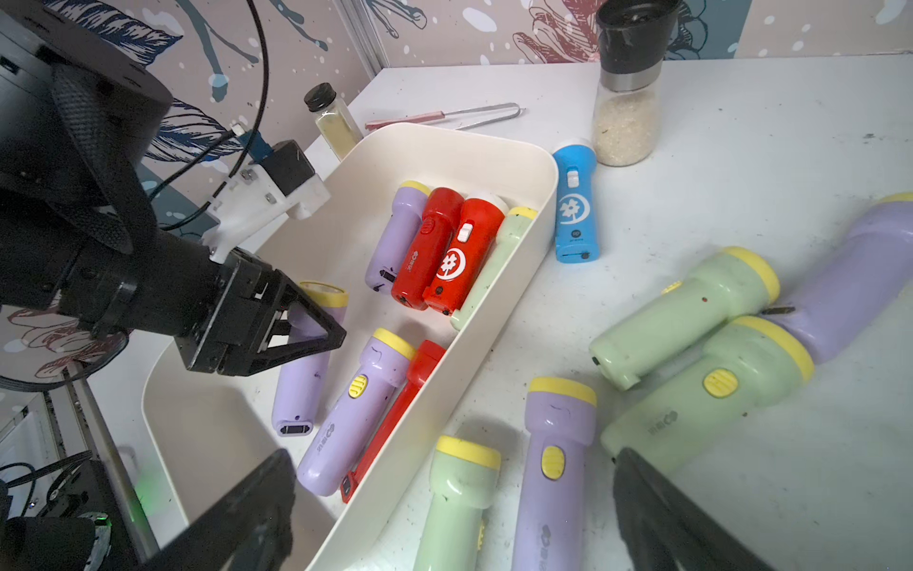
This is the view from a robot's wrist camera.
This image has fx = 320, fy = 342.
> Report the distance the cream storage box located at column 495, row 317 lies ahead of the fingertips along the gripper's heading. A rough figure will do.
15 centimeters
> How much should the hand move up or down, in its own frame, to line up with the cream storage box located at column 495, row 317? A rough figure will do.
Down 5 centimeters
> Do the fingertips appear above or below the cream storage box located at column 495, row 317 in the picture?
Below
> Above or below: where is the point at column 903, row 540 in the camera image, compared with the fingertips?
Below
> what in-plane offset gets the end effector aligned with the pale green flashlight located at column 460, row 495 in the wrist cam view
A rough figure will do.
Right 0 centimeters; down 11 centimeters
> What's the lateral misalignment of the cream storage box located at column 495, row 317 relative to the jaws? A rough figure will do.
Right 3 centimeters
